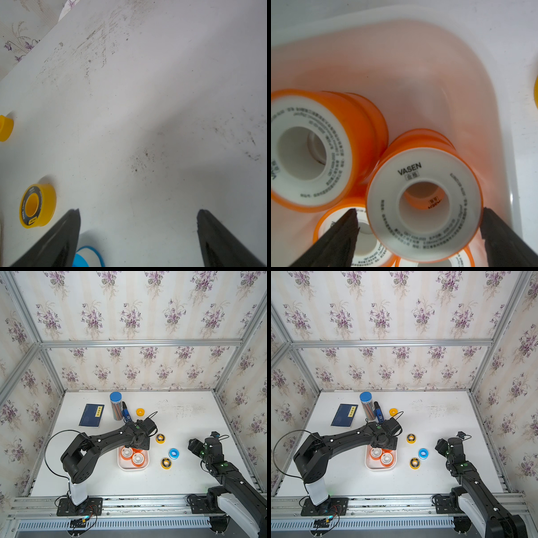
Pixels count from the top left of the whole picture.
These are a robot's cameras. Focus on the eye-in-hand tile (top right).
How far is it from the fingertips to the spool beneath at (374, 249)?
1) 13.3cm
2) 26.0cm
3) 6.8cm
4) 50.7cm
3
